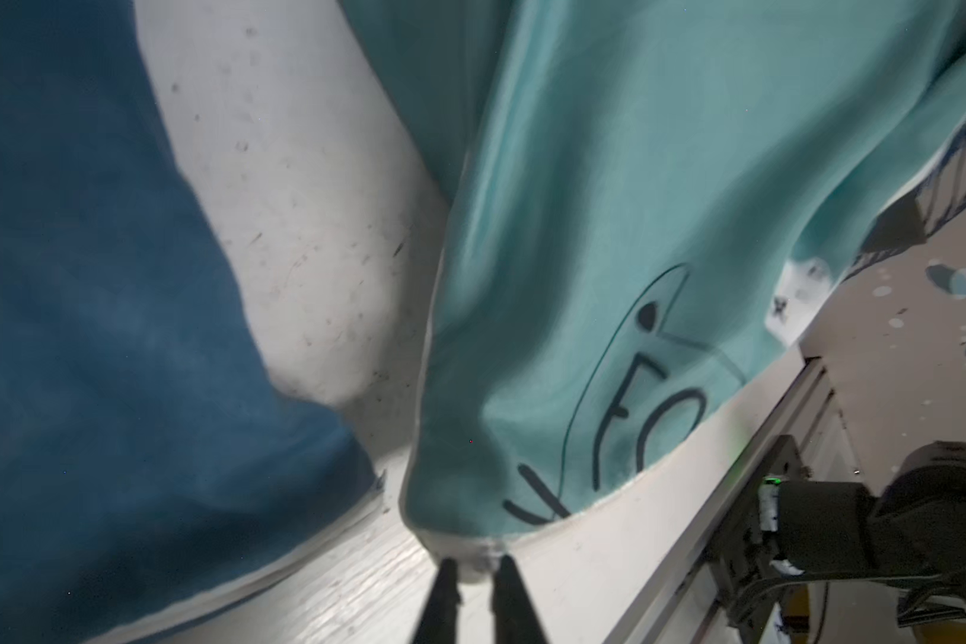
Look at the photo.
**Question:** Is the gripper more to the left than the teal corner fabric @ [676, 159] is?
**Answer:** yes

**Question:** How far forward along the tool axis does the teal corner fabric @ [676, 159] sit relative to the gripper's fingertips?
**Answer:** Ignoring sideways offset, the teal corner fabric @ [676, 159] is ahead of the fingertips along the gripper's pointing direction by 0.070 m.

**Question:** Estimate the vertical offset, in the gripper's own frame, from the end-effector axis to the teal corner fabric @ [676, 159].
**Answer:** The up/down offset of the teal corner fabric @ [676, 159] from the tool axis, in the tool frame, is 0.082 m up.

